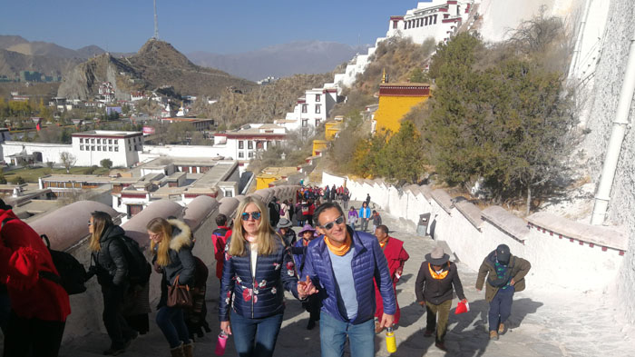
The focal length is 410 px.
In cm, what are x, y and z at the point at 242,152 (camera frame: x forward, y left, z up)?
(5909, 1074, 377)

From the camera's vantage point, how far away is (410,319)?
5.16 m

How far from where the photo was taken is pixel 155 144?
77062 mm

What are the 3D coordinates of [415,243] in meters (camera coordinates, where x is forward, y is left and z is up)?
(10.54, -2.50, -1.67)

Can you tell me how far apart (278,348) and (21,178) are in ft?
228

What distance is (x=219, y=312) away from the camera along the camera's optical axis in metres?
3.00

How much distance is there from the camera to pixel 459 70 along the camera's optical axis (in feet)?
40.5

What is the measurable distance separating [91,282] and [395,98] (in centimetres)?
2582

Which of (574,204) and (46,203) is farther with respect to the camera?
(46,203)

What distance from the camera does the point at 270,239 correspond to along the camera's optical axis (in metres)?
2.88

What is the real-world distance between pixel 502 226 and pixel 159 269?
587cm

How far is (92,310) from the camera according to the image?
151 inches

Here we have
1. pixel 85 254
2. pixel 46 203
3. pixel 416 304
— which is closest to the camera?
pixel 85 254

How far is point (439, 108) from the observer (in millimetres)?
11930

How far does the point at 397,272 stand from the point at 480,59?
2928 cm

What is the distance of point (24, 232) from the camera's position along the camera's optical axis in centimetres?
247

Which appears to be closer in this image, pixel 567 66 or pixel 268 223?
pixel 268 223

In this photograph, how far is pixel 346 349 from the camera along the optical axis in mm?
4215

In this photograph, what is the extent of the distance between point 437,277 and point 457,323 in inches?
54.4

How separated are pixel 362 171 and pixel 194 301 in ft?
71.7

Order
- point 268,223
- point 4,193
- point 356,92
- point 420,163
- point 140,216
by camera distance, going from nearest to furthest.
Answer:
point 268,223 → point 140,216 → point 420,163 → point 4,193 → point 356,92

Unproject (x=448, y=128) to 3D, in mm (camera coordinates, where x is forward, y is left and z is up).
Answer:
(10156, -3232, 1230)

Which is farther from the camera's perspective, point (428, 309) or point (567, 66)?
point (567, 66)
